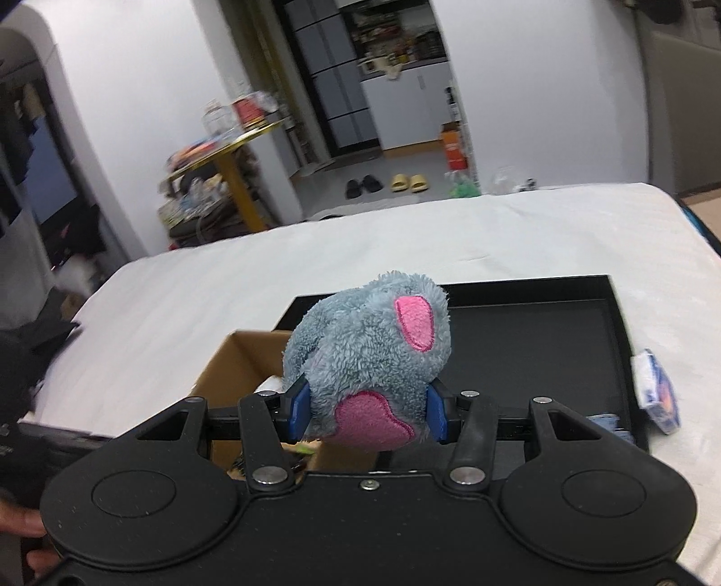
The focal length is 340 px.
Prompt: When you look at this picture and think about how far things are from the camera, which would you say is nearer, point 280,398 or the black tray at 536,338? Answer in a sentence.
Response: Comparing point 280,398 with the black tray at 536,338, the nearer to the camera is point 280,398.

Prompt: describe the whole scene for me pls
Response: A black gripper is holding a fluffy plush toy above a surface covered in white cloth, with an open box and a tray on it. Behind that there's a room with white walls, a cluttered side table and slippers on the floor near a doorway.

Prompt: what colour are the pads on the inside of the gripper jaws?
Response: The pads are blue.

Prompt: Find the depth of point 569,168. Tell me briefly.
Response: Measured from the camera, point 569,168 is 126.3 cm away.

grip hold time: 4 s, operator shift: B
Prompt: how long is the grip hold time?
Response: 4 s

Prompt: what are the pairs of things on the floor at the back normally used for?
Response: wearing on your feet indoors

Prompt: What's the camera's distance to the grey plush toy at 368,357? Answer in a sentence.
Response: By my estimate, the grey plush toy at 368,357 is 11.2 cm from the camera.

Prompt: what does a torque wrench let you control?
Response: how tightly a bolt is fastened

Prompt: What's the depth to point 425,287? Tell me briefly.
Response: Along the camera's viewing axis, point 425,287 is 12.7 cm out.

